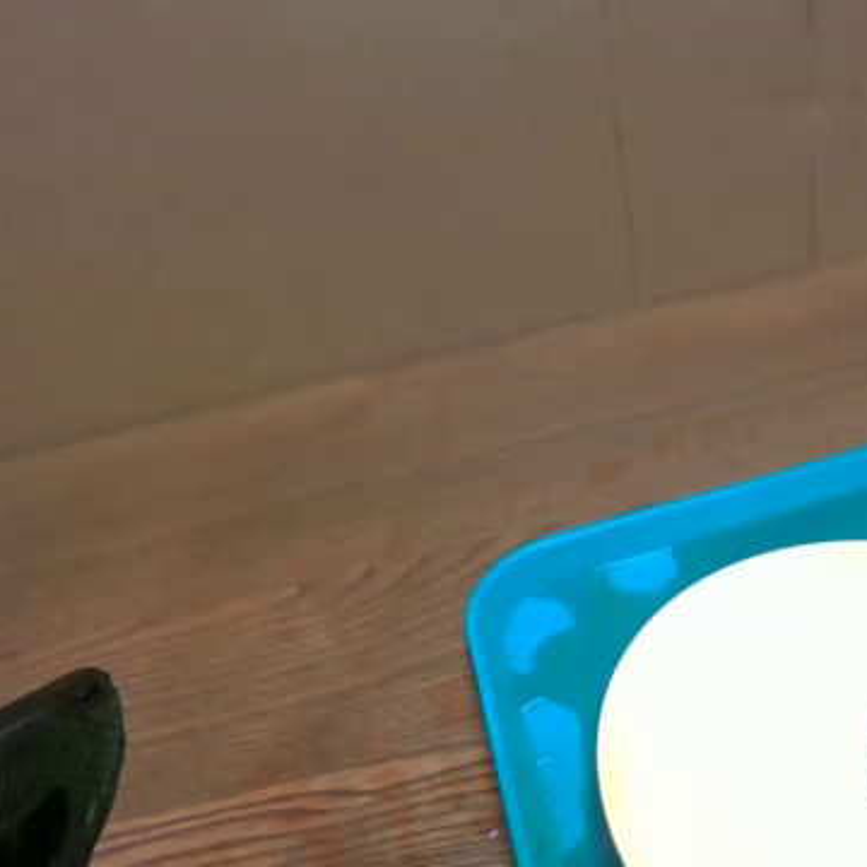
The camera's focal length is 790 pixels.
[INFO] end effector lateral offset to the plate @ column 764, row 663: 3.8 inches to the right
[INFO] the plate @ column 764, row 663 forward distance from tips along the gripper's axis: 6.0 inches
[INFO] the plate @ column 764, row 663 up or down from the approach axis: down
